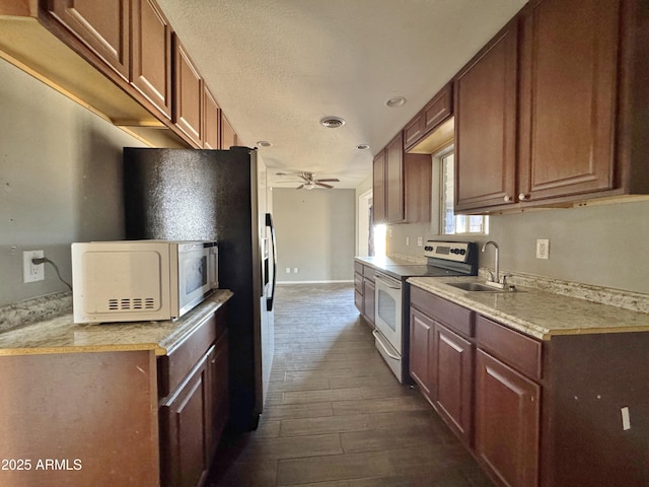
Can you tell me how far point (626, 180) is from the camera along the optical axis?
996 millimetres

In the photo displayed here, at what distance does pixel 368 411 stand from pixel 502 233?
5.17 feet

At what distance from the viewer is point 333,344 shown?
2.99m

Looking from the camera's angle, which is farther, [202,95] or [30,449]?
[202,95]

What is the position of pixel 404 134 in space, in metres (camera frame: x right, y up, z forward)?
(0.86, 1.18, 2.89)

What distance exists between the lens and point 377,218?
3.97 metres

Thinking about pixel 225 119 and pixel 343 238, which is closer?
pixel 225 119

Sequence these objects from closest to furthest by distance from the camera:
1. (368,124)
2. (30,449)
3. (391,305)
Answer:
1. (30,449)
2. (391,305)
3. (368,124)

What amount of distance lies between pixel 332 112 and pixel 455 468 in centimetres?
276

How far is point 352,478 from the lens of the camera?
1.38 metres

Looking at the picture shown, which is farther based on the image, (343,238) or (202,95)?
(343,238)

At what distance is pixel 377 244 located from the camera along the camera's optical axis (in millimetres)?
5328

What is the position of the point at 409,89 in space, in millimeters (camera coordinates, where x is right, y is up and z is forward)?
(682, 1238, 2154)

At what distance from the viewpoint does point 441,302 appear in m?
1.66

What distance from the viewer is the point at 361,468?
1438mm

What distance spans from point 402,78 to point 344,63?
484mm

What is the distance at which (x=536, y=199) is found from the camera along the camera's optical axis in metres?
1.36

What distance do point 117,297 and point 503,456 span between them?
1750 millimetres

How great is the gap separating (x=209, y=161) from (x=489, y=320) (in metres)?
1.77

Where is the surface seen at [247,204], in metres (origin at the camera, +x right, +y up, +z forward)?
(-0.48, 0.24, 1.67)

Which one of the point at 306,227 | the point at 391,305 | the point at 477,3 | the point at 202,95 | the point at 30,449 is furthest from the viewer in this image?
the point at 306,227

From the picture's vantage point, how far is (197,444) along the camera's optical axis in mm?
1145

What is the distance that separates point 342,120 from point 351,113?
0.16 metres
